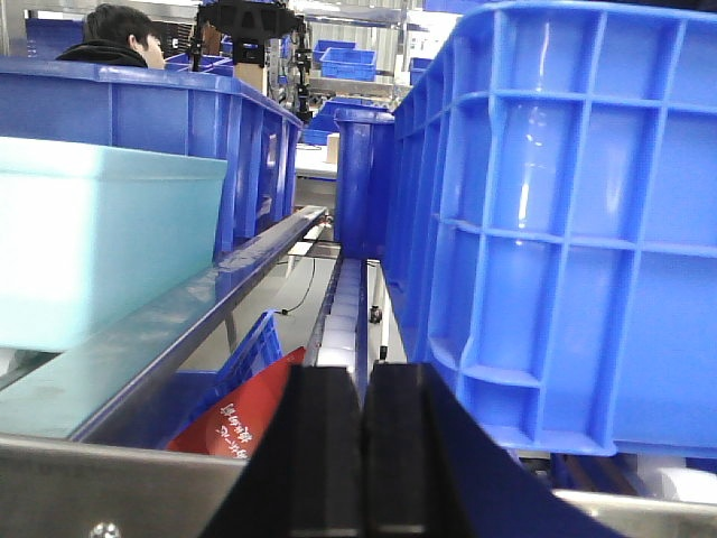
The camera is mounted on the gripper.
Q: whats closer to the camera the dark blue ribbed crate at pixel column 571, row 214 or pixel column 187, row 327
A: dark blue ribbed crate at pixel column 571, row 214
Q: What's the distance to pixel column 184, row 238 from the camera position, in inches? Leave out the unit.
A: 16.9
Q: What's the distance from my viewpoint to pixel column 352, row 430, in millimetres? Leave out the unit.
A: 85
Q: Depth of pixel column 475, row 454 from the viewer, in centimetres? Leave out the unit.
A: 8.4
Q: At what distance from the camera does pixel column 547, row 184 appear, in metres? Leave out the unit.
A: 0.210
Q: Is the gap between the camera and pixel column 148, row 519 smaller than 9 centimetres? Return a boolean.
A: false
